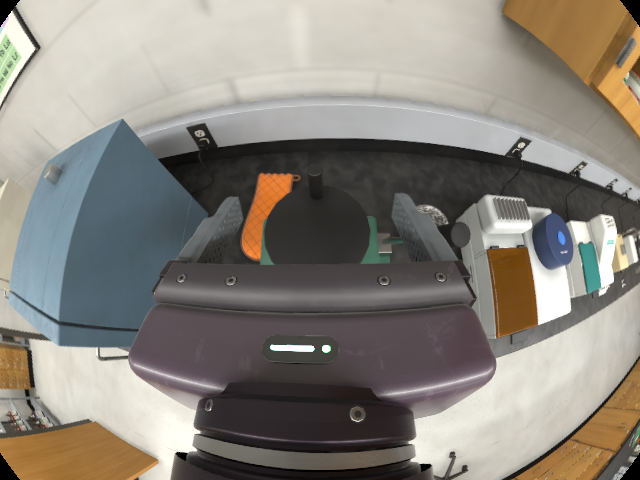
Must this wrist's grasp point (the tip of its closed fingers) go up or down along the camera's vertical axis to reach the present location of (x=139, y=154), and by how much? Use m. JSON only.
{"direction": "up", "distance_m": 0.157}

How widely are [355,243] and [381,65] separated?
525 mm

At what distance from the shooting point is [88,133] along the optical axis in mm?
523

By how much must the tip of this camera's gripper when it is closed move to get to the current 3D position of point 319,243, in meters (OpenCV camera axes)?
(0.002, 0.028, 0.087)

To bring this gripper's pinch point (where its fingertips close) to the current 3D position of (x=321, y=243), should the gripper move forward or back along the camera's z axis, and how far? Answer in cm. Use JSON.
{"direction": "forward", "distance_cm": 8.7}

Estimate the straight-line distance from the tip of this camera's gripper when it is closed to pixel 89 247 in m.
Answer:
0.392

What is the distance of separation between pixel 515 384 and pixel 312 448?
2.284m

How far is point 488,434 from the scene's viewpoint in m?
1.029

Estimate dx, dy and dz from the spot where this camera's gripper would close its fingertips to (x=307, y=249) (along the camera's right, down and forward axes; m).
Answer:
(-0.011, 0.035, 0.085)

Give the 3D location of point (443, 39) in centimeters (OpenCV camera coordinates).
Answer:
(30.5, -49.5, 36.0)

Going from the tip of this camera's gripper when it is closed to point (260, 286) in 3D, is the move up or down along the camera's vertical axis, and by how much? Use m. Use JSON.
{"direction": "down", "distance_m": 0.039}

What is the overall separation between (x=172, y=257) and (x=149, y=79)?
20.91 inches

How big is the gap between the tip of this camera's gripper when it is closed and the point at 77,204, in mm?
405

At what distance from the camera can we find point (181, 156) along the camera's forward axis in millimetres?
758

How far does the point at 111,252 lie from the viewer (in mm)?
303

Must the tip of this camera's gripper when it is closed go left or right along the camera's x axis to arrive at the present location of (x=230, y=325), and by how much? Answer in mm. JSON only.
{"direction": "left", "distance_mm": 22}

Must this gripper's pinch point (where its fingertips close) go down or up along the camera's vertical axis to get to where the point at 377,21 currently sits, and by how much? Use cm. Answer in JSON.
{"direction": "up", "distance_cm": 47.4}

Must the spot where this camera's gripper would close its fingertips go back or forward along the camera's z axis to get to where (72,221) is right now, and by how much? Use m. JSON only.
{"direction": "forward", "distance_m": 0.056}

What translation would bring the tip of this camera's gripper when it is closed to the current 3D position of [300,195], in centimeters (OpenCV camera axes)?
(-2.0, -2.8, 10.7)

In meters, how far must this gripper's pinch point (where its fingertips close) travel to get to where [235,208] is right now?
0.057
